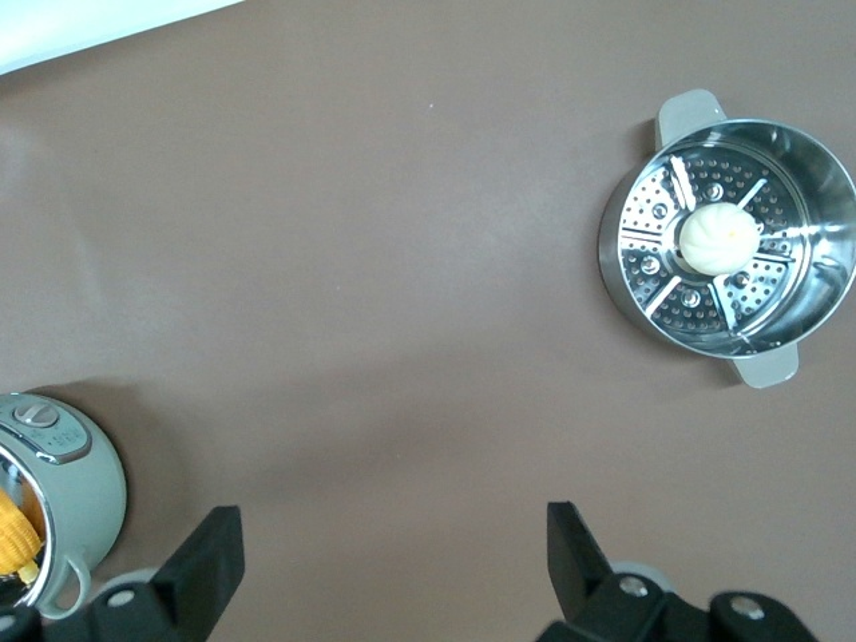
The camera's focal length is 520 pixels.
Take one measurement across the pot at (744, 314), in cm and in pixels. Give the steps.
Physical span ≈ 23.9 cm
Opposite edges: (678, 343), (789, 127)
Apparent span = √((789 − 678)² + (343 − 127)²) = 243 px
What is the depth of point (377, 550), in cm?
63.3
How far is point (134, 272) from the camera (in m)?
0.622
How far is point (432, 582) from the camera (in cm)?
63.2
